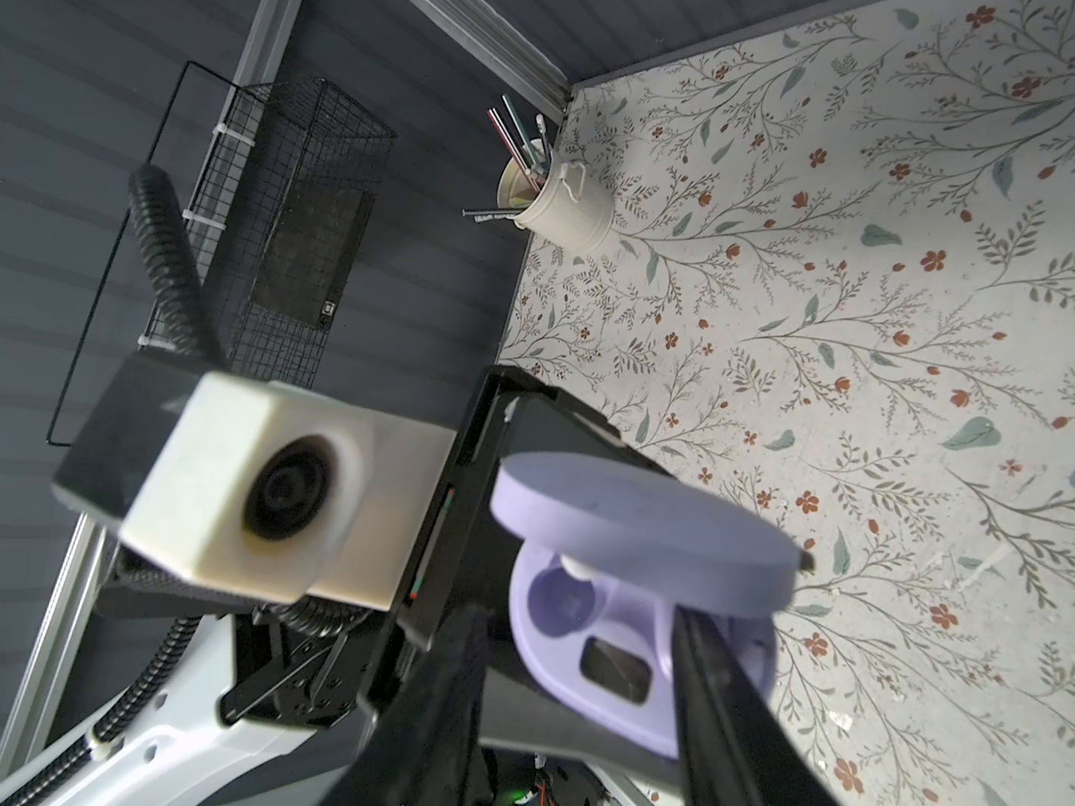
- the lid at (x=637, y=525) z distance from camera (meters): 0.084
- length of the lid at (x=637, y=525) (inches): 2.1
